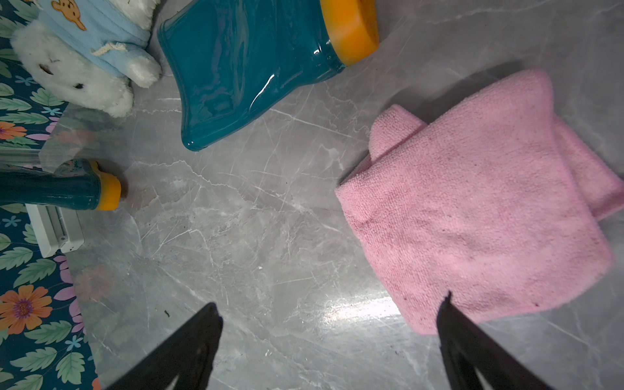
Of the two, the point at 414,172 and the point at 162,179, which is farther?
the point at 162,179

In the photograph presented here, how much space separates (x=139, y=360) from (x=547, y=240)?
70.2 centimetres

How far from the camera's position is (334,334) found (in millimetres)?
255

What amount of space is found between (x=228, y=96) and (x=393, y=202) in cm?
21.3

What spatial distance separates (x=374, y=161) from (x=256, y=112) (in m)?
0.142

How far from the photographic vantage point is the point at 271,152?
0.273m

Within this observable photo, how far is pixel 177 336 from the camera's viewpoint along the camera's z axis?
0.258ft

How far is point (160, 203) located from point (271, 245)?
24.7 centimetres

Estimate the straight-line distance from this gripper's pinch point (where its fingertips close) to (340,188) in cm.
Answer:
12.9

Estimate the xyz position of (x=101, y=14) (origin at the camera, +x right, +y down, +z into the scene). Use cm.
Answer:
(-29.2, -22.3, 29.4)

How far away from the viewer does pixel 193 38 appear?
26.6 cm

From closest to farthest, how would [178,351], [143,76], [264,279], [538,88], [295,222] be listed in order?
[178,351] → [538,88] → [295,222] → [264,279] → [143,76]

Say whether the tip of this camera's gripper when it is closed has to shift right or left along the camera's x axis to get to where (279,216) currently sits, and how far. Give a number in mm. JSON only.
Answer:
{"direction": "left", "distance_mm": 48}

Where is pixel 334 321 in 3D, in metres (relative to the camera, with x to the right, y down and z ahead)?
(0.020, 0.141, 0.253)

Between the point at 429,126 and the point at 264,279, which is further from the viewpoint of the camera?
the point at 264,279

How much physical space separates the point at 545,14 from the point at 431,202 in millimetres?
150

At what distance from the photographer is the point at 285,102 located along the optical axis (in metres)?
0.259

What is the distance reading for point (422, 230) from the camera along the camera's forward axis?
18.1 centimetres

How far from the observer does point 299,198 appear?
0.856ft

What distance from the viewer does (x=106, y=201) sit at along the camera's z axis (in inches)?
16.17

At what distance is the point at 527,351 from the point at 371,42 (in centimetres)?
26.9

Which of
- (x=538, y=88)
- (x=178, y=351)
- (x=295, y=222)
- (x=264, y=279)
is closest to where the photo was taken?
(x=178, y=351)

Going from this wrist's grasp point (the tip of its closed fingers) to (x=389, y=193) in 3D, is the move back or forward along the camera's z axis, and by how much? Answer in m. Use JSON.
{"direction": "forward", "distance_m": 0.095}

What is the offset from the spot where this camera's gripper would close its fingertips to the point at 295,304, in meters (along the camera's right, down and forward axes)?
(-0.028, 0.082, 0.180)

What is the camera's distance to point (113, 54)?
0.319 metres

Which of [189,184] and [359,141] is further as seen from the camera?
[189,184]

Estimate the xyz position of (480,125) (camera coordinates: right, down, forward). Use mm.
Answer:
(119, -45, 160)
